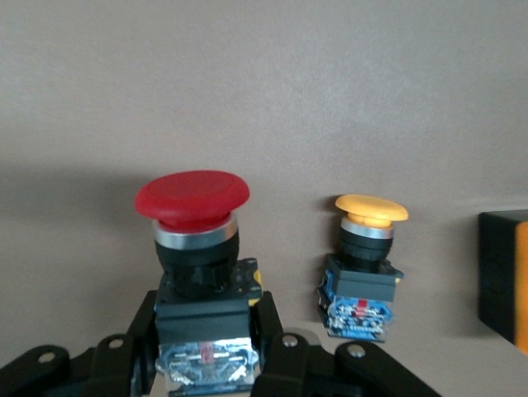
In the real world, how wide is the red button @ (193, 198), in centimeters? 3.8cm
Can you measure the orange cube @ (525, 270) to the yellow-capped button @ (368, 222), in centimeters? 8.1cm
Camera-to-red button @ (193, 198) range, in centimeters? 12.0cm
